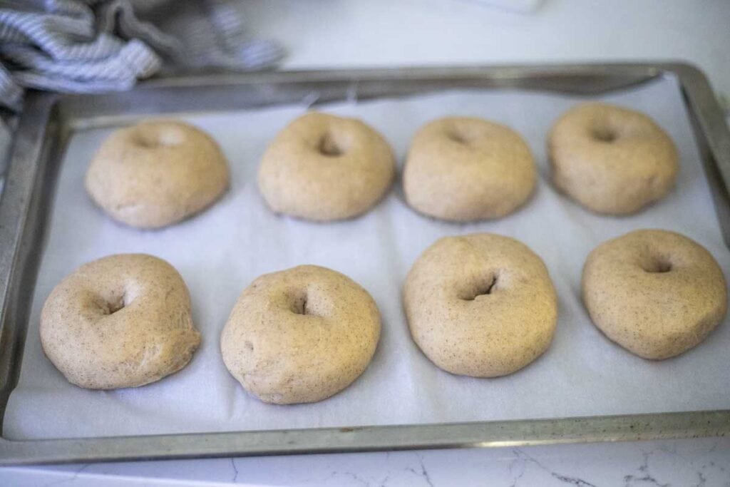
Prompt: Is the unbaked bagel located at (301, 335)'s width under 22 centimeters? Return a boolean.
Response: True

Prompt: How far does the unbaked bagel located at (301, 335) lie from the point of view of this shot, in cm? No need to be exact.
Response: 59 centimeters

